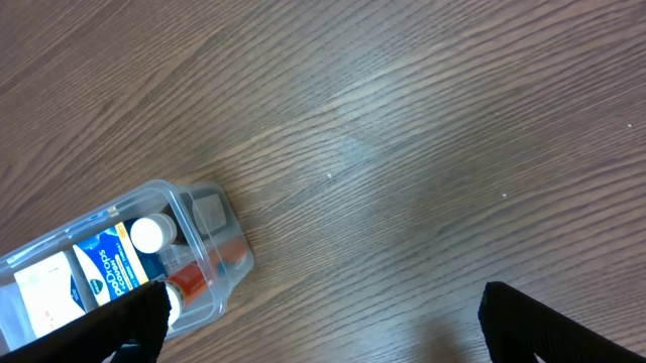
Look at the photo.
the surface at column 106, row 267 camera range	38 centimetres
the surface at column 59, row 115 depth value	41 centimetres
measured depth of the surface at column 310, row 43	34 centimetres
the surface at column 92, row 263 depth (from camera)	38 centimetres
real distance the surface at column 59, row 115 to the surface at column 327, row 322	42 centimetres
